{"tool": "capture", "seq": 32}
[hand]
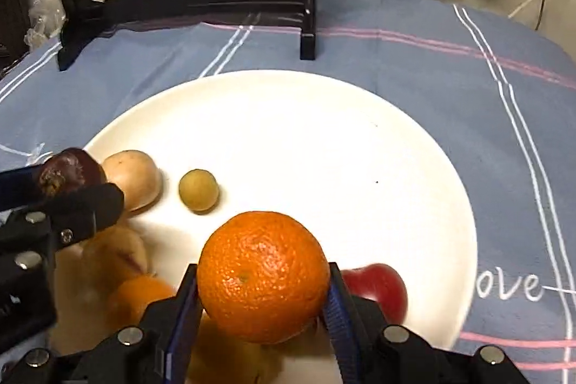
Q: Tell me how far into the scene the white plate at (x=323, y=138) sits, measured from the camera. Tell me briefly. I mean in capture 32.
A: 23.5 centimeters.
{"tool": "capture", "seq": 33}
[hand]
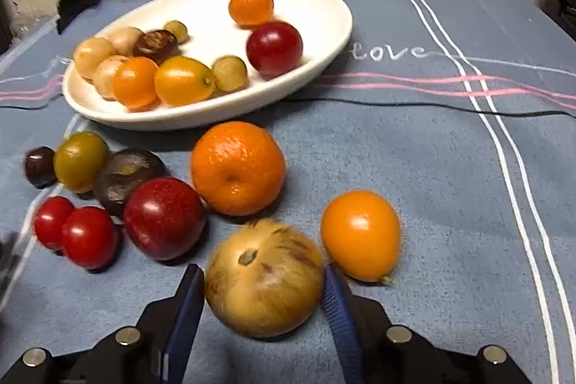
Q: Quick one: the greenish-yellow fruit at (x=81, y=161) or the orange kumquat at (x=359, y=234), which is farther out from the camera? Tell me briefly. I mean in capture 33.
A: My answer is the greenish-yellow fruit.
